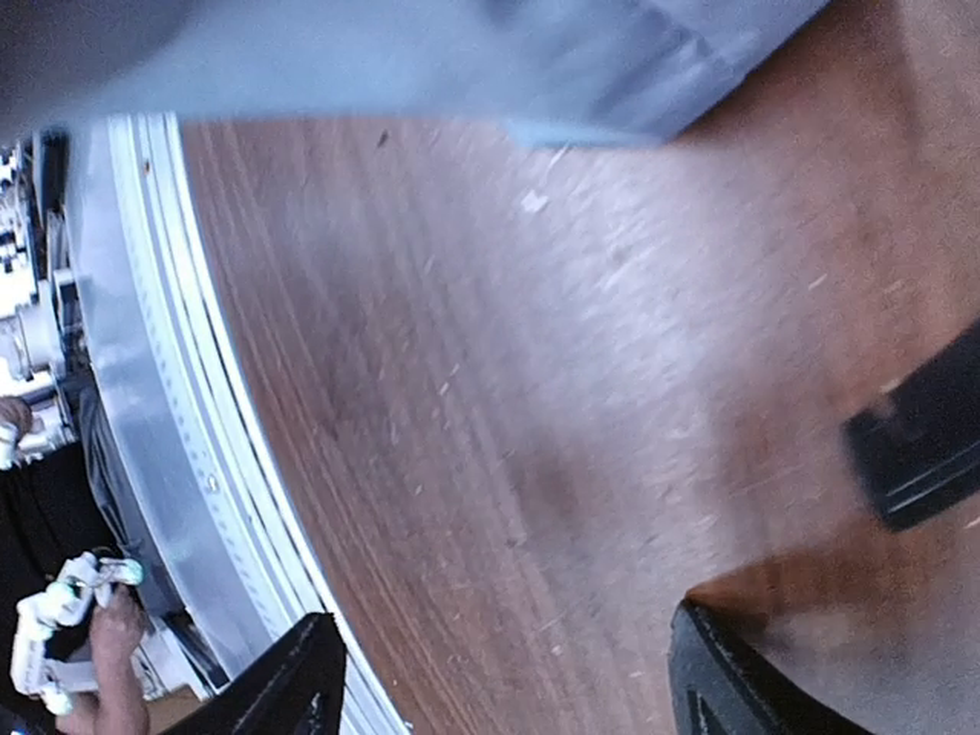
The TCP must translate sideways to align with the small black attachment located at [913, 444], by 2.3 inches right.
